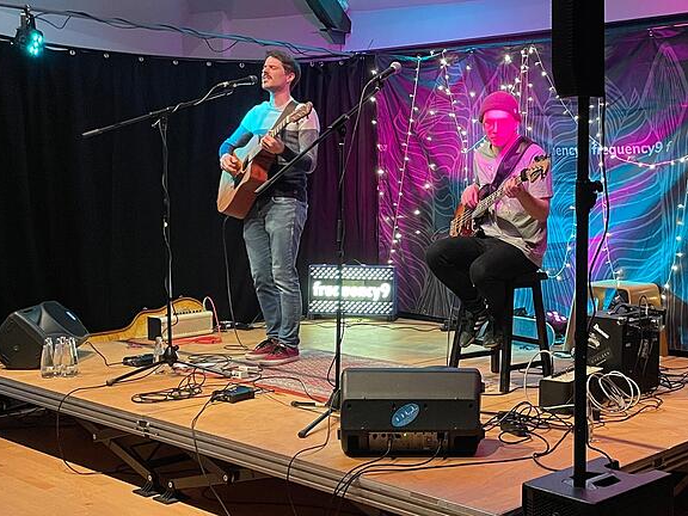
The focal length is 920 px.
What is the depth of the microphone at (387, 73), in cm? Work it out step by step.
Edges: (370, 80), (401, 64)
Physical span parallel to the image plane ≈ 12.3 cm
Span in pixels = √((401 − 370)² + (80 − 64)²) = 35 px
Distance from the camera = focal length × physical span / span in pixels = 920 × 12.3 / 35 = 323.3 cm
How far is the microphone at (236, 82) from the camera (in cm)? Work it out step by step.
Edges: (214, 85), (258, 80)
Physical span parallel to the image plane ≈ 19.8 cm
Span in pixels = √((258 − 214)² + (85 − 80)²) = 44 px
Distance from the camera = focal length × physical span / span in pixels = 920 × 19.8 / 44 = 414.0 cm
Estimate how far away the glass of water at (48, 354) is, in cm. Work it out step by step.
Edges: (49, 337), (48, 377)
Physical span parallel to the image plane ≈ 19.3 cm
Span in pixels = √((49 − 48)² + (377 − 337)²) = 40 px
Distance from the camera = focal length × physical span / span in pixels = 920 × 19.3 / 40 = 443.9 cm
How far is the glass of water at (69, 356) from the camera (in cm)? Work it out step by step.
Edges: (70, 337), (70, 376)
Physical span parallel to the image plane ≈ 18.7 cm
Span in pixels = 376 − 337 = 39 px
Distance from the camera = focal length × physical span / span in pixels = 920 × 18.7 / 39 = 441.1 cm
